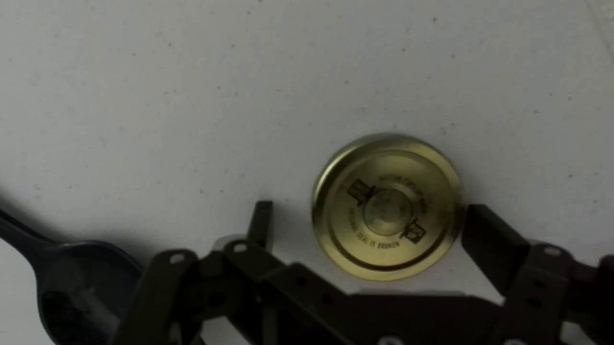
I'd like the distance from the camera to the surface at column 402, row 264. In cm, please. 15.4
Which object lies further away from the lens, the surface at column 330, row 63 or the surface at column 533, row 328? surface at column 330, row 63
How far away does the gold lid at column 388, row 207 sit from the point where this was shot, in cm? 14.7
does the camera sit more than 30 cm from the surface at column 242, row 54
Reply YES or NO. NO
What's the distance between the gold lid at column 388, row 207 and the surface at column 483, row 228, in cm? 4.0
